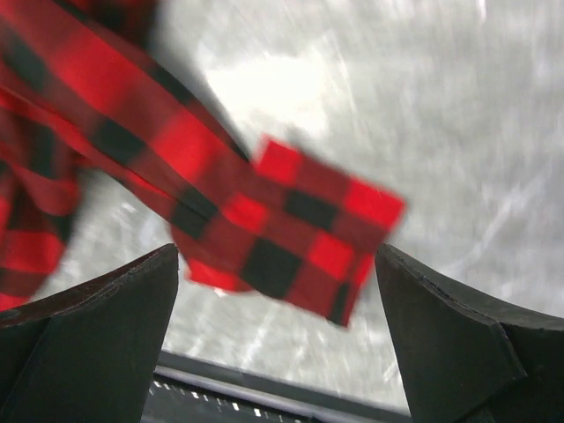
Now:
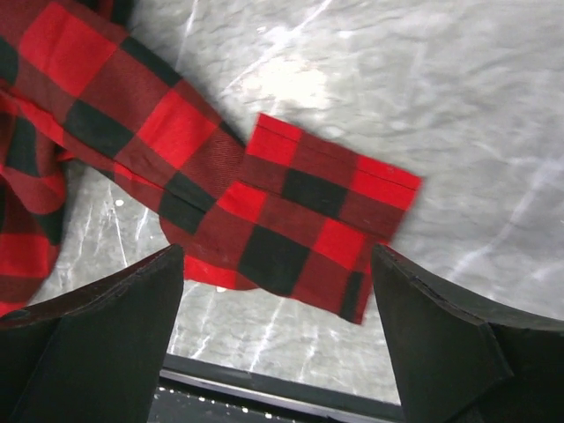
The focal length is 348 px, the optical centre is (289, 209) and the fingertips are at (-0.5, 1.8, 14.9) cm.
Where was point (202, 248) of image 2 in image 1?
[205, 253]
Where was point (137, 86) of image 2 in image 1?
[155, 105]
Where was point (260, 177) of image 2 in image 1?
[261, 192]
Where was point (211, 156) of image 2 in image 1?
[218, 170]
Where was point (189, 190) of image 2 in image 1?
[196, 200]
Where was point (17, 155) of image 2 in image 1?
[34, 158]
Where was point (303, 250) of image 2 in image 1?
[297, 259]
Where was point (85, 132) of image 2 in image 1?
[104, 143]
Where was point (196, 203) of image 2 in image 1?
[202, 212]
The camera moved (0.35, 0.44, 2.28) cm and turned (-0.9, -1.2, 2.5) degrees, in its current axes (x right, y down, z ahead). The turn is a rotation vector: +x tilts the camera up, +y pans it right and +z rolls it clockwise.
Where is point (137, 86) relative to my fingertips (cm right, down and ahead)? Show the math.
Match in image 1: (155, 105)
Lens distortion: small, but the point shifts too little to triangulate reliably
Estimated depth ≈ 20.6 cm
Right of the camera ≈ -9.1 cm
Down from the camera ≈ -7.4 cm
Offset = (right, down, depth) - fingertips = (-9.1, -7.4, 20.6) - (-0.5, 1.8, 14.9) = (-8.6, -9.2, 5.7) cm
Between the fingers? no
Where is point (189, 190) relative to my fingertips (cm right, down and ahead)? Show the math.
Match in image 1: (196, 200)
Lens distortion: small
Without the rotation = (196, 200) rotated by (0.9, 1.2, -2.5) degrees = (203, 198)
Parallax in x = 203 - 189 = 14 px
Pixels from centre = 203 - 289 = -86 px
Depth = (focal length × move right - pixels from centre × move ahead) / parallax = (348 × 0.35 - (-86) × 2.28) / 14 = (121.8 - (-196.08)) / 14 = 317.88 / 14 = 22.7 cm
Right of the camera = (x - centre x) × depth / focal length = (189 - 289) × 22.7 / 348 = -6.5 cm
Down from the camera = (y - centre y) × depth / focal length = (190 - 209) × 22.7 / 348 = -1.2 cm
Offset = (right, down, depth) - fingertips = (-6.5, -1.2, 22.7) - (-0.5, 1.8, 14.9) = (-6.0, -3.0, 7.8) cm
Between the fingers? no
